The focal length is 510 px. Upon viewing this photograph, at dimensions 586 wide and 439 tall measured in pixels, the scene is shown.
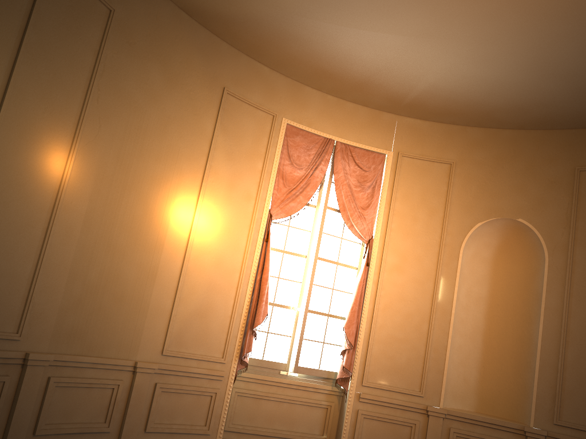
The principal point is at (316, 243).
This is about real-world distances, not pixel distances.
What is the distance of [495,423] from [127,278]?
4.04 metres

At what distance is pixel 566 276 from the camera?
5490mm

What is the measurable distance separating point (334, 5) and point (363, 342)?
3.51 meters

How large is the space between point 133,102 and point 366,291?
10.4ft

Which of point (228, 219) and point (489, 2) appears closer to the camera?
point (489, 2)

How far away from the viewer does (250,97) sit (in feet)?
18.3

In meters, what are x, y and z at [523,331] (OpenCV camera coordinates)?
(2.39, 1.02, 5.87)

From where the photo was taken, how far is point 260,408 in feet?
18.4

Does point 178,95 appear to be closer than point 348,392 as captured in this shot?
Yes

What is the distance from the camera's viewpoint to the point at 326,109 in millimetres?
6085

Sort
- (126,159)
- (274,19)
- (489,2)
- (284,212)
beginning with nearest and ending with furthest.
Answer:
(489,2) → (126,159) → (274,19) → (284,212)

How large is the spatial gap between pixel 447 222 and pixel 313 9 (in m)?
2.84

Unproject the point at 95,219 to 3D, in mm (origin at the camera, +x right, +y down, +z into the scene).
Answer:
(-1872, -196, 4297)

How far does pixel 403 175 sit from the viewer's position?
20.3ft

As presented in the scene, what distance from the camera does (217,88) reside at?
532 cm

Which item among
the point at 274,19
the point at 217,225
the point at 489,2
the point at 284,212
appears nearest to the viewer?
the point at 489,2

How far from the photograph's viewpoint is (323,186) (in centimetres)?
596

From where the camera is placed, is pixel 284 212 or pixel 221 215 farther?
pixel 284 212

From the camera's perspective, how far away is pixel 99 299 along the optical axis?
14.3 feet

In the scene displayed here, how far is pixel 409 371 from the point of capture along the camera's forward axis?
18.8 feet

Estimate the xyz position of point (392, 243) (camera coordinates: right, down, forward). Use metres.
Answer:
(0.90, 0.01, 6.02)

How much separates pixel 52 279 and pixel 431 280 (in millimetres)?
3932

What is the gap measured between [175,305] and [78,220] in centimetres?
125
